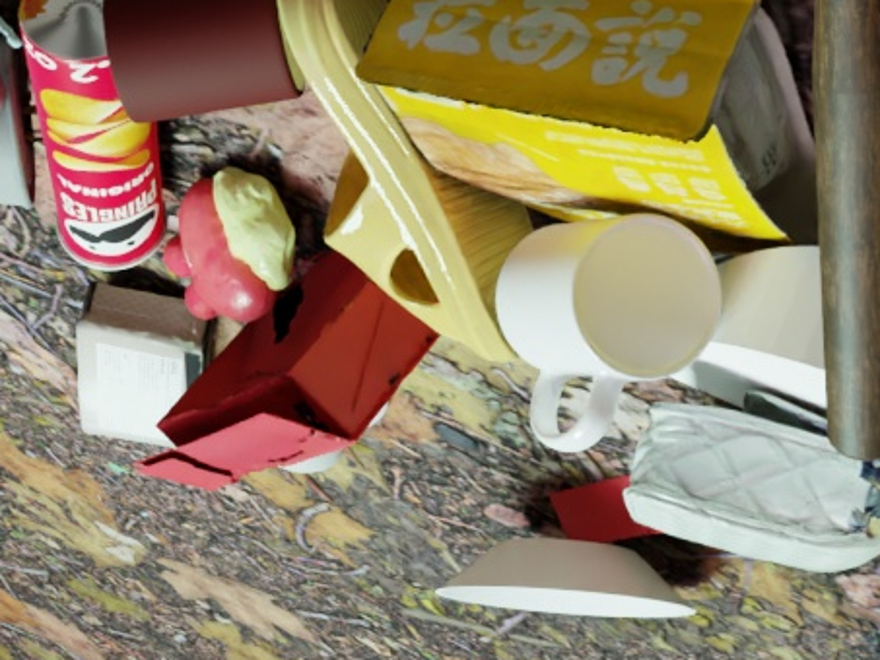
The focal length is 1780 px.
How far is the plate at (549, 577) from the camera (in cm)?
120.6
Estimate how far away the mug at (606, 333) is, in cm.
82.4
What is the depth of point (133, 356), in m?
1.26
